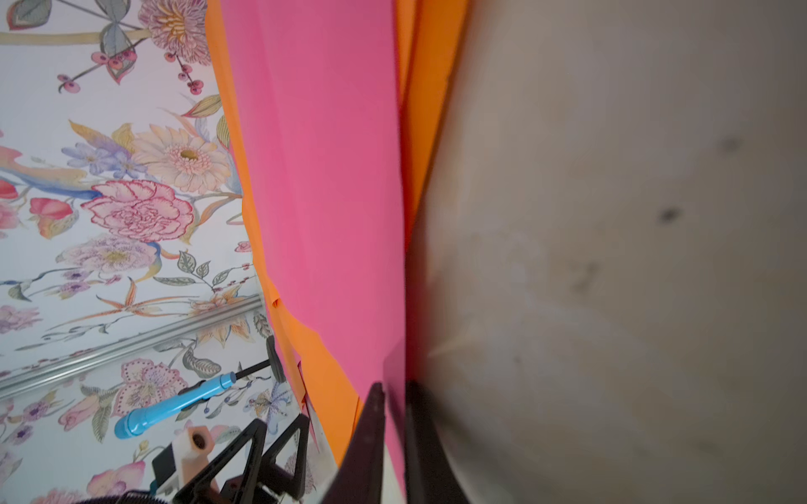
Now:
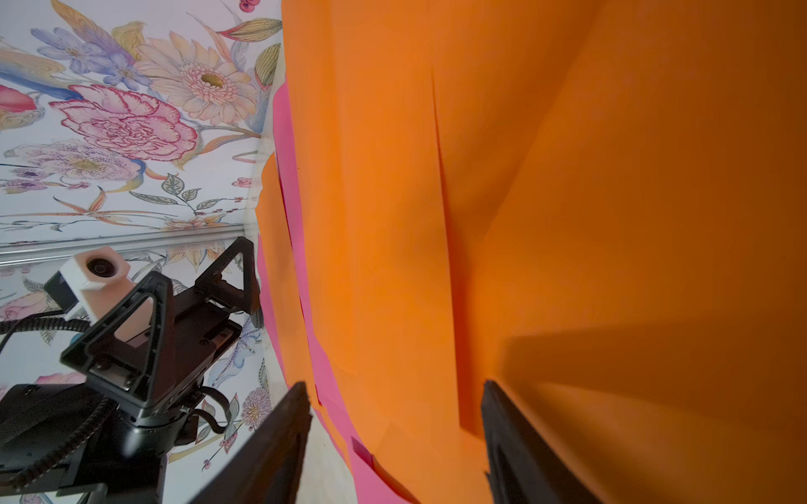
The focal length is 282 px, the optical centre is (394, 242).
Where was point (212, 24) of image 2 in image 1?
[176, 111]
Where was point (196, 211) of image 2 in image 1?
[213, 287]
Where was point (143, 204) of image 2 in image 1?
[167, 289]
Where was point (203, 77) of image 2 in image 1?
[182, 154]
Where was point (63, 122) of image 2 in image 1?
[92, 220]
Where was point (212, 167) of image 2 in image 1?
[213, 236]
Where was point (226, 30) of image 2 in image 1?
[187, 112]
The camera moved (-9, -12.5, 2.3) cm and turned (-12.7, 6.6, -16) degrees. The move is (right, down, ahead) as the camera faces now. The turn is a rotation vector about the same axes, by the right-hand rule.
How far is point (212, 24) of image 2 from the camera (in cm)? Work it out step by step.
In image 1: (176, 111)
Lens distortion: small, but non-square pixels can throw off triangulation
Estimated depth: about 27.2 cm
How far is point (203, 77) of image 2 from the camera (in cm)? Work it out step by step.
In image 1: (182, 154)
Lens distortion: small, but non-square pixels can throw off triangulation
Estimated depth: about 32.2 cm
